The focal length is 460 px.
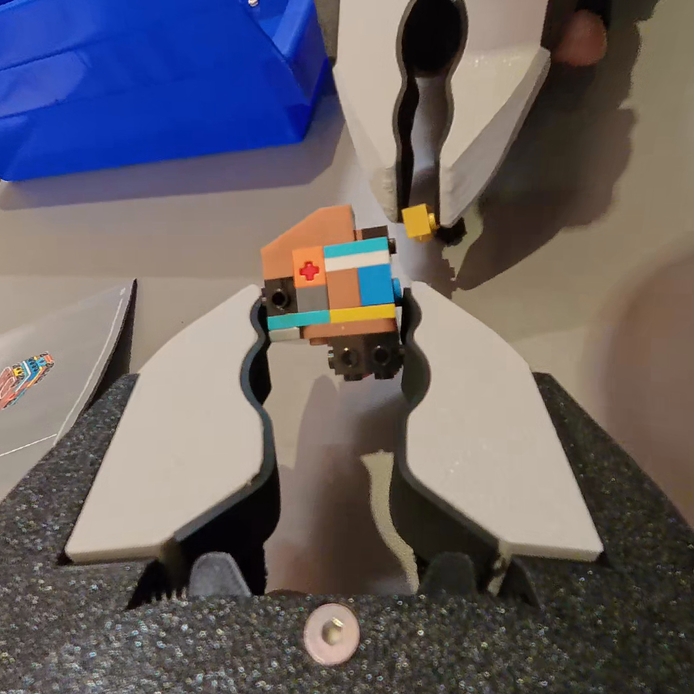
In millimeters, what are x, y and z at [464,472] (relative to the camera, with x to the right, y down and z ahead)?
(18, 20, 74)

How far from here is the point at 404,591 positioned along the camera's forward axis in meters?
0.138

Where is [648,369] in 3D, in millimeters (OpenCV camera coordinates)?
(91, 6, 141)

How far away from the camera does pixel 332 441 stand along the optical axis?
16.5 centimetres

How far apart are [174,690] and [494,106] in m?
0.147

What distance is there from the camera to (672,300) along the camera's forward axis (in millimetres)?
148

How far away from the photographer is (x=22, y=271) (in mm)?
282

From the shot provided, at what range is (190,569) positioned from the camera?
0.066 m

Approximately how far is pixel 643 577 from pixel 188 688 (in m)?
0.056

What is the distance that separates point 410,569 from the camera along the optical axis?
140mm

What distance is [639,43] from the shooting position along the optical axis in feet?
0.645

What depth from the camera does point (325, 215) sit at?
4.42 inches

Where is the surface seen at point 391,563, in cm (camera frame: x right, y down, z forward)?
(1.3, 6.5, 14.2)

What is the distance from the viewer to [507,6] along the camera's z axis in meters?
0.125

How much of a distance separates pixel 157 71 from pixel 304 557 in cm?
22.4
